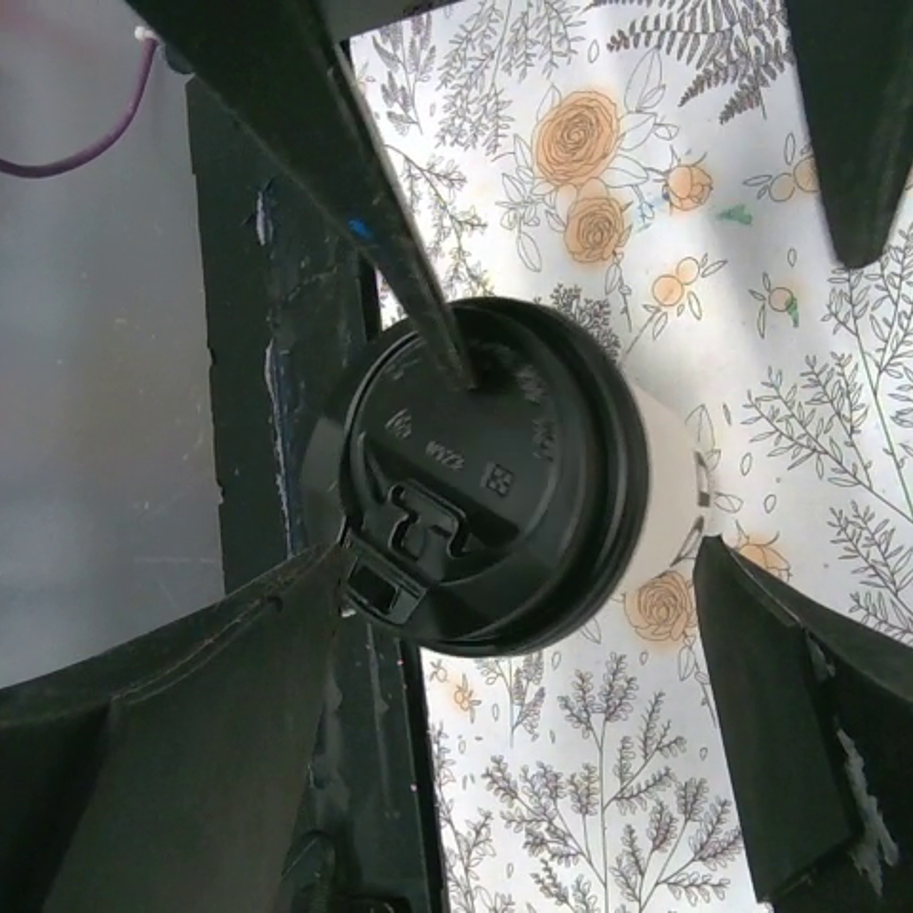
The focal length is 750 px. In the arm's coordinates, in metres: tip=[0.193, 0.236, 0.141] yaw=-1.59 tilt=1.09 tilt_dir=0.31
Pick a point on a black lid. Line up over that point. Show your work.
Black lid: at (493, 503)
Spot straight below the gripper: (541, 560)
Gap right in the image ~ -0.013 m
Gap up in the image ~ 0.013 m
Image right, in the arm's axes = (cos(yaw), sin(yaw)) = (cos(-1.59), sin(-1.59)) = (-0.019, -1.000)
Image up, in the arm's axes = (-sin(yaw), cos(yaw)) = (1.000, -0.019)
Move = gap right * image right + gap up * image up = -0.013 * (-0.019, -1.000) + 0.013 * (1.000, -0.019) = (0.013, 0.013) m
New position = tip + move = (0.193, 0.236) + (0.013, 0.013) = (0.206, 0.249) m
Length of the move = sqrt(0.013**2 + 0.013**2) = 0.018 m
Lined up before moving (within 0.02 m)? 0.018 < 0.02, so yes
